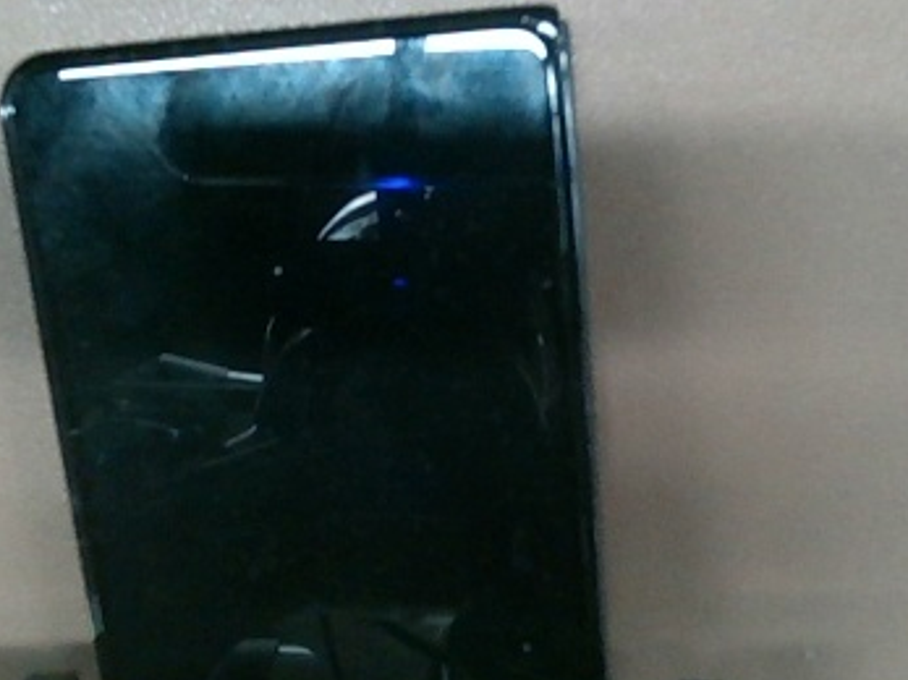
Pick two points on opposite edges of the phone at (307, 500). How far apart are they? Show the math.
Physical size: about 6.9 cm
Edge pixels: (75, 516), (592, 481)
Apparent size = sqrt((592 - 75)^2 + (516 - 481)^2) = 518 px
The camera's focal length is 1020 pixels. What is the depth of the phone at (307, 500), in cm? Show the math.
Distance = focal length * physical size / apparent size = 1020 * 6.9 / 518 = 13.6 cm
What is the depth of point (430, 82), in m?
0.12
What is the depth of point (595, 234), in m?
0.14
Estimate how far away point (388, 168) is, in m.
0.12
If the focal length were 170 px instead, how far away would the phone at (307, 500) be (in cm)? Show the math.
Distance = focal length * physical size / apparent size = 170 * 6.9 / 518 = 2.3 cm
